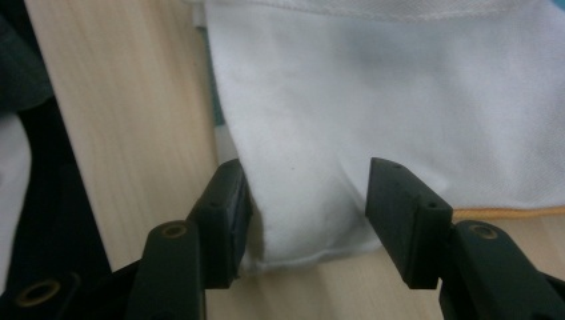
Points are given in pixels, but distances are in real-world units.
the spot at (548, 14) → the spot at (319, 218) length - 7.1 in.
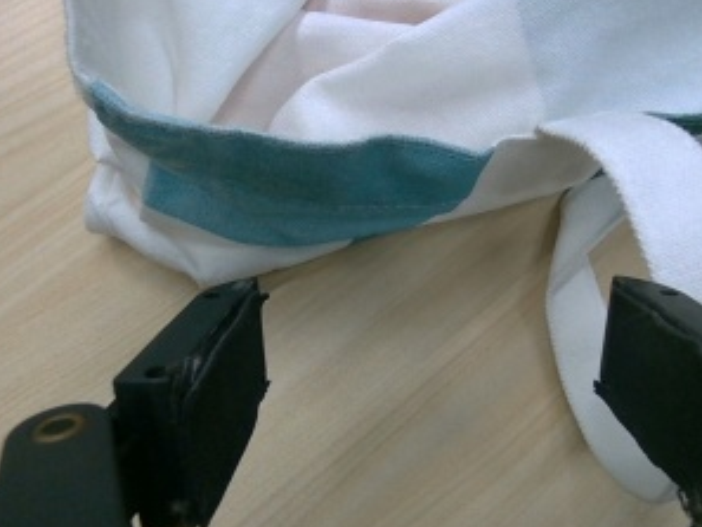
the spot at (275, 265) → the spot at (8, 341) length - 3.6 in.
